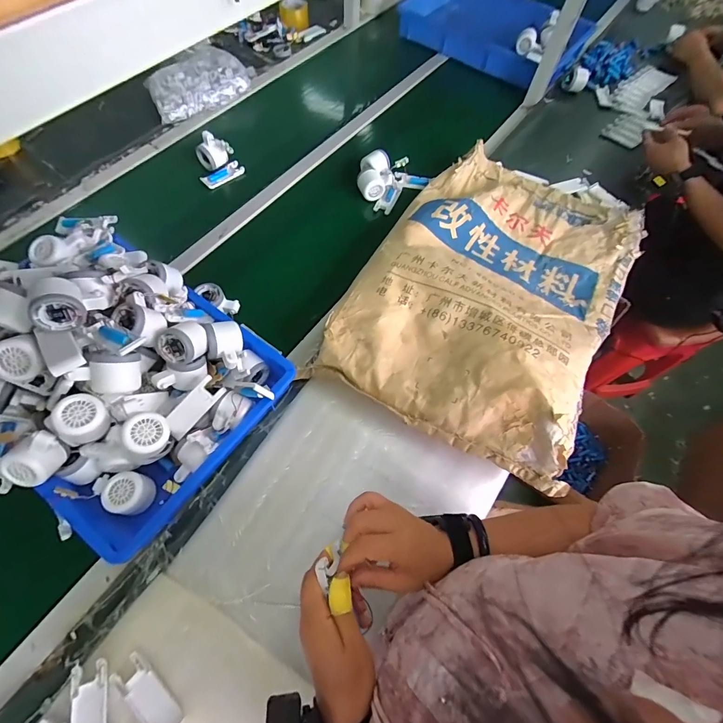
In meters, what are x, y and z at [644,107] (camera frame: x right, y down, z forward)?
(0.849, -0.763, 1.065)

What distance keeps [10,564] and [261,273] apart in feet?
2.755

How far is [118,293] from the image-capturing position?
541 millimetres

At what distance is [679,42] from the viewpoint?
1172mm

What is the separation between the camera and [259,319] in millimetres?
747

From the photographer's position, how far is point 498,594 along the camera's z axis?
0.277m

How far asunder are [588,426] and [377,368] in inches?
42.30

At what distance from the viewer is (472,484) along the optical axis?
627 mm

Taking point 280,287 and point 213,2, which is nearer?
point 213,2

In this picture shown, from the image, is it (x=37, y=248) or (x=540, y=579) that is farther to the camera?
(x=37, y=248)

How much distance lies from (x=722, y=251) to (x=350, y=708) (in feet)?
3.504

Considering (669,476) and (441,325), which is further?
(669,476)

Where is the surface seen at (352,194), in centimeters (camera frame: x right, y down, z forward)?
(-2.2, -41.2, 87.6)

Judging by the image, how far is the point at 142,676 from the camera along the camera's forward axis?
0.458m

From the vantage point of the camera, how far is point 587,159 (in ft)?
3.412

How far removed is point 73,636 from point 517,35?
1795 millimetres

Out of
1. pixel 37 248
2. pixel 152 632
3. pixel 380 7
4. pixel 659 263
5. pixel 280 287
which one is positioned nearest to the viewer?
pixel 152 632

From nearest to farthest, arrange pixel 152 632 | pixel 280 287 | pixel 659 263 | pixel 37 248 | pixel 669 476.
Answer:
pixel 152 632 < pixel 37 248 < pixel 280 287 < pixel 659 263 < pixel 669 476

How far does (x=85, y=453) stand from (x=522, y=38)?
5.262ft

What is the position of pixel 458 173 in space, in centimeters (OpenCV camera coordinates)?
(23.4, -45.4, 85.7)

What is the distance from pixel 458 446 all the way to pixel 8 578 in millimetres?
1001

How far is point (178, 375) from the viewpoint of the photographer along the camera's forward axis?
0.561m

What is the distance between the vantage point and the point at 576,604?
23.7 cm
